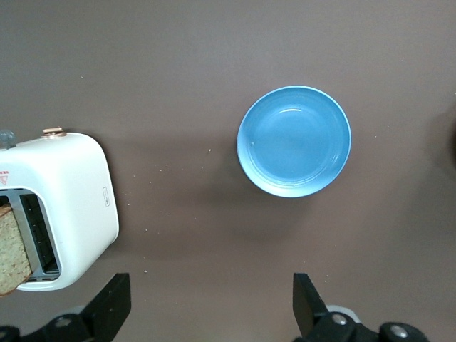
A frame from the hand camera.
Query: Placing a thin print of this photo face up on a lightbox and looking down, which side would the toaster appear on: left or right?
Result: left
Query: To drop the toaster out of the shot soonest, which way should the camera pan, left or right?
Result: right
